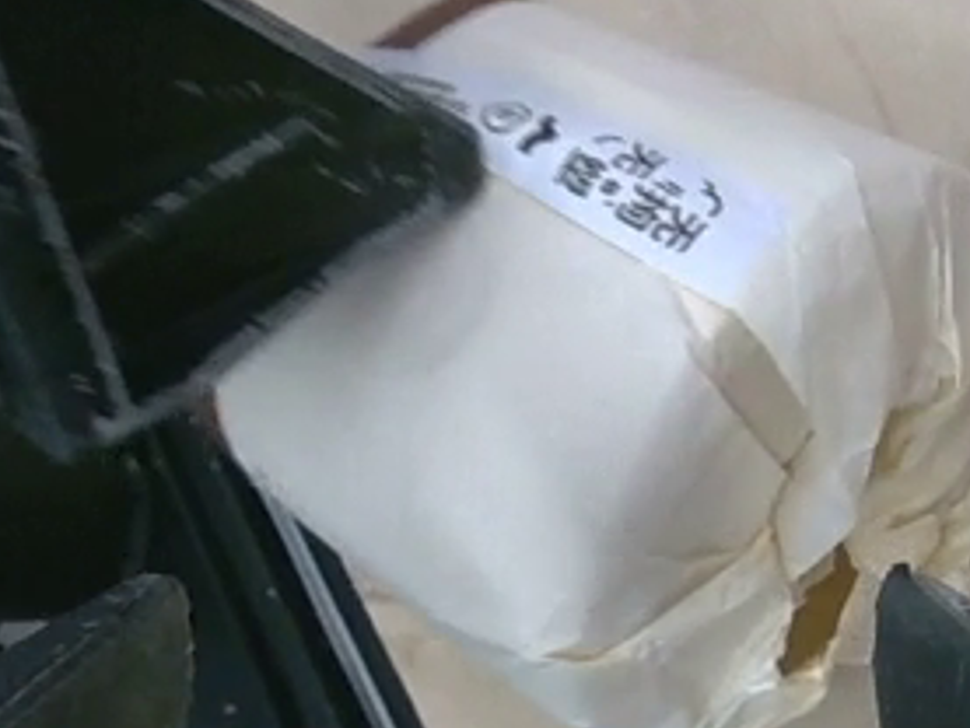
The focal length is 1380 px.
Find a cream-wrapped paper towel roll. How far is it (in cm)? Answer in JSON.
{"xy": [639, 418], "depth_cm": 19.8}
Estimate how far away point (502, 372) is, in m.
0.211
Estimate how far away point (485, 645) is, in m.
0.219
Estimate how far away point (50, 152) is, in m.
0.171
